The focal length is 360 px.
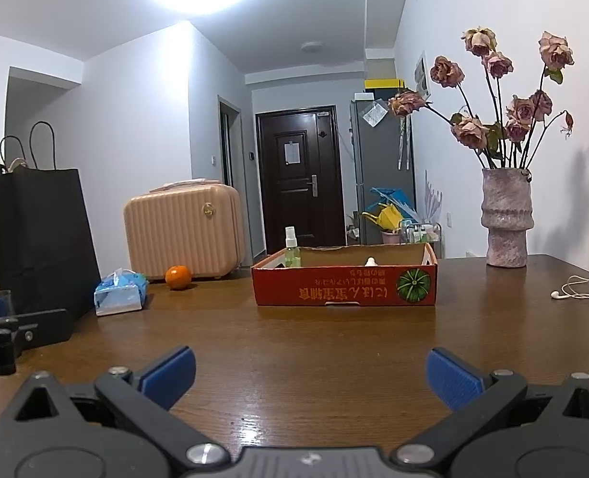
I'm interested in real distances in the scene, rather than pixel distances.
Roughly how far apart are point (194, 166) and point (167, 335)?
281.3 centimetres

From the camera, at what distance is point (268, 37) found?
3.52m

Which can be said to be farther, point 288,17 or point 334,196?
point 334,196

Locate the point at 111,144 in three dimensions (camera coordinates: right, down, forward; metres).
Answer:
(-1.804, -0.954, 3.089)

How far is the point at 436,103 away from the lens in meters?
2.06

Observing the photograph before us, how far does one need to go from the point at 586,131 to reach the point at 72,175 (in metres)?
1.20

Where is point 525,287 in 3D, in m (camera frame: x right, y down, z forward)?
(0.449, 0.088, 0.584)

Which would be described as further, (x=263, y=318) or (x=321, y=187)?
(x=321, y=187)

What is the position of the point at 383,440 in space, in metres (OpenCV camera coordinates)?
(0.072, 0.165, 0.253)

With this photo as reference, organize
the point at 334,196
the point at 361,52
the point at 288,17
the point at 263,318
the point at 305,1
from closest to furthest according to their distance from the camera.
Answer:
1. the point at 263,318
2. the point at 305,1
3. the point at 288,17
4. the point at 361,52
5. the point at 334,196

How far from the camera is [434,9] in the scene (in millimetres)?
1692

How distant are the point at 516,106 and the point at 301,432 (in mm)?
710

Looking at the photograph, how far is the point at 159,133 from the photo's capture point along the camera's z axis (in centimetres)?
301.0

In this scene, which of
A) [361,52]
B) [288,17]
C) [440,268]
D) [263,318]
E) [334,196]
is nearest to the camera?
[263,318]

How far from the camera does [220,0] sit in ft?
8.46

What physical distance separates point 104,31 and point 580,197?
12.176ft

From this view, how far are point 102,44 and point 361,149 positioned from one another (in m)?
2.86

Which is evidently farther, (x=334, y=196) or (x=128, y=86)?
(x=334, y=196)

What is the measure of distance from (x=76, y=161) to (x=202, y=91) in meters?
1.50

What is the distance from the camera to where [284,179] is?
5142 mm

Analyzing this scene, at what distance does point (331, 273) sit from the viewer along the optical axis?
0.59 m

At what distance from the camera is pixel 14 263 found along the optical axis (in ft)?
1.68

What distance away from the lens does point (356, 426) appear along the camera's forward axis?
27.8 cm
